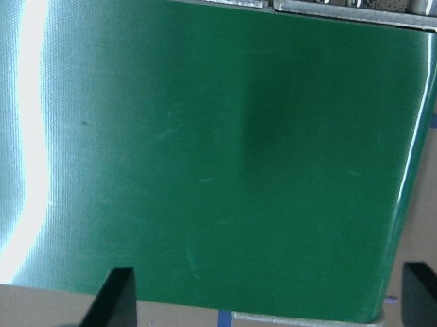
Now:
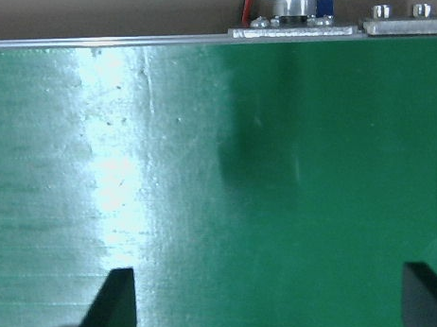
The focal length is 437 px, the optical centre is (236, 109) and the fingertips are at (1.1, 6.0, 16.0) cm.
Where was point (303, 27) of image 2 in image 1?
out of view
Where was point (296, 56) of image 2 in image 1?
[212, 19]
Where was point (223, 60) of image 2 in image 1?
[147, 13]
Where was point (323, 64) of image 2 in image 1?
[234, 30]
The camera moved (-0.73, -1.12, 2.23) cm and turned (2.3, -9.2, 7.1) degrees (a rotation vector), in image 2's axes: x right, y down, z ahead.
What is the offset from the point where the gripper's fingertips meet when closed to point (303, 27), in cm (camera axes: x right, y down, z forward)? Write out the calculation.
In image 1: out of view, so can't triangulate
Depth by eye ≈ 16.5 cm
Right of the camera = (x - centre x) × depth / focal length = (303 - 236) × 16.5 / 437 = 2.5 cm
Down from the camera = (y - centre y) × depth / focal length = (27 - 109) × 16.5 / 437 = -3.1 cm
From the fingertips = (right, down, depth) - fingertips = (2.5, -3.1, 16.5) - (1.1, 6.0, 16.0) = (1.4, -9.1, 0.5) cm
Between the fingers? no
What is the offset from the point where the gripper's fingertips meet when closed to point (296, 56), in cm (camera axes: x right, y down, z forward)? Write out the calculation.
In image 1: (212, 19)
Lens distortion: small
Without the rotation = (212, 19) rotated by (-2.3, 9.2, -7.1) degrees = (272, 36)
Disparity in x = 272 - 296 = -24 px
Pixels from centre = 272 - 236 = 36 px
Depth = (focal length × move right - pixels from centre × move ahead) / disparity = (437 × (-0.73) - 36 × 2.23) / (-24) = (-319.01 - 80.28) / (-24) = -399.29 / (-24) = 16.6 cm
Right of the camera = (x - centre x) × depth / focal length = (296 - 236) × 16.6 / 437 = 2.3 cm
Down from the camera = (y - centre y) × depth / focal length = (56 - 109) × 16.6 / 437 = -2.0 cm
From the fingertips = (right, down, depth) - fingertips = (2.3, -2.0, 16.6) - (1.1, 6.0, 16.0) = (1.2, -8.0, 0.6) cm
Between the fingers? no
